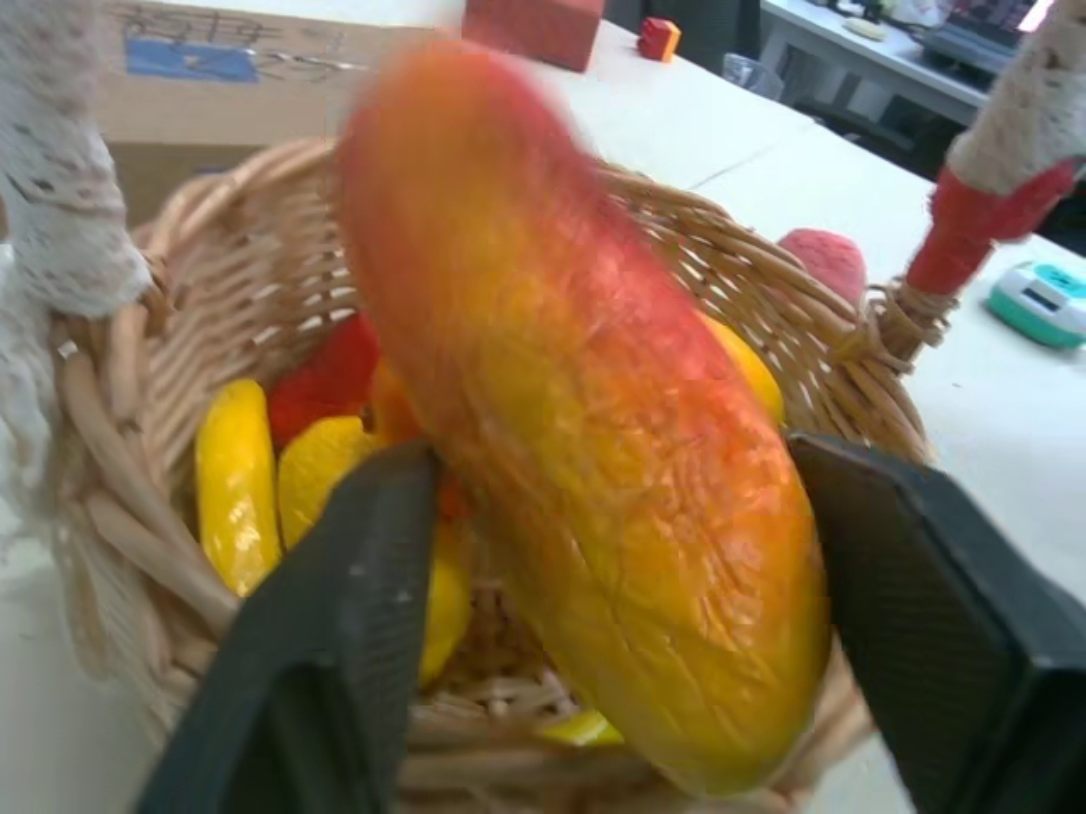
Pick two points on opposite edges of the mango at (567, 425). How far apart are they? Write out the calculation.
True size ≈ 3.8 cm
Edges: (463, 482), (720, 343)
Apparent size = sqrt((720 - 463)^2 + (482 - 343)^2) = 292 px
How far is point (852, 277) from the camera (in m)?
0.377
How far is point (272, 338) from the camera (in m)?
0.214
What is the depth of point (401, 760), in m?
0.071
